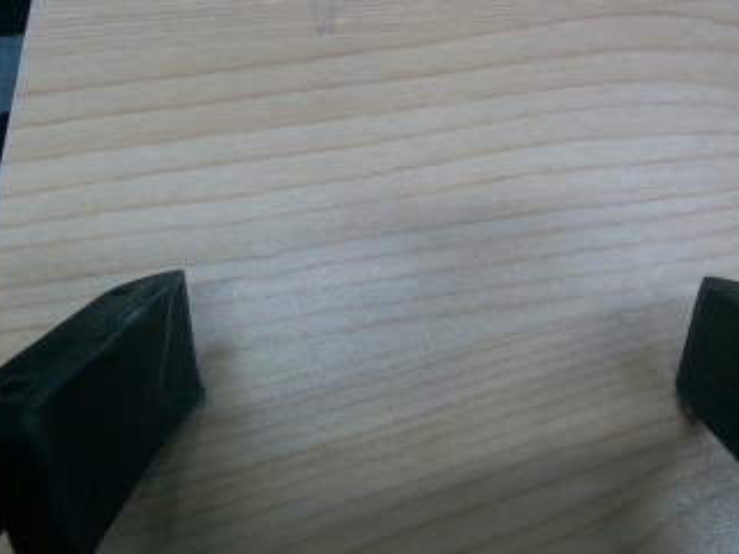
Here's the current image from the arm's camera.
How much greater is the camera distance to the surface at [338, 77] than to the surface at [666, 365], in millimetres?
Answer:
34 millimetres
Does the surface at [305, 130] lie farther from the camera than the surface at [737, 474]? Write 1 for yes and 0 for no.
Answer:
1
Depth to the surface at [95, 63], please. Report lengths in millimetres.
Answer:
138 millimetres
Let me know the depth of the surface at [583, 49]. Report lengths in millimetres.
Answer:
134 millimetres
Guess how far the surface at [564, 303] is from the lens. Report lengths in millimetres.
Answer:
106 millimetres
